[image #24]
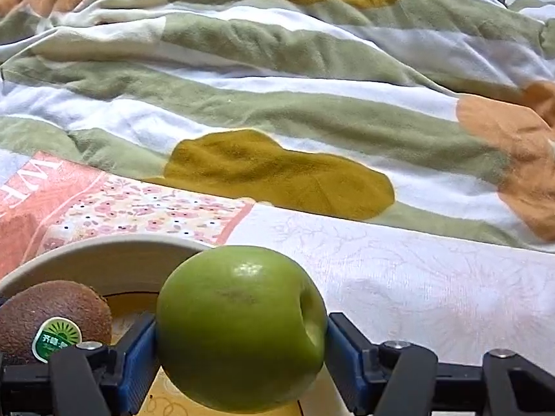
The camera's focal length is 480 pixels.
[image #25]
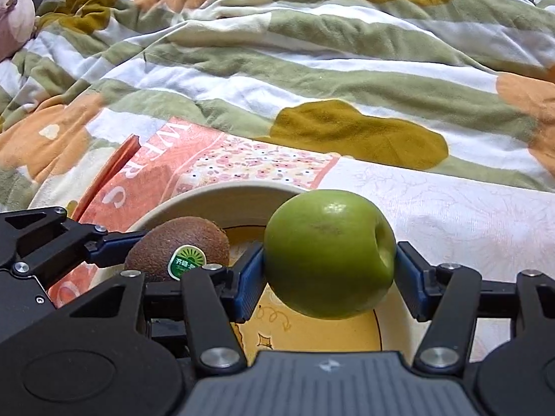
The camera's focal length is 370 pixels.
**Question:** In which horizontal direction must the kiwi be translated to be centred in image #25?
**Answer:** right

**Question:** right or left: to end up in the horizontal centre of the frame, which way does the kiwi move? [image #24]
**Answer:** right

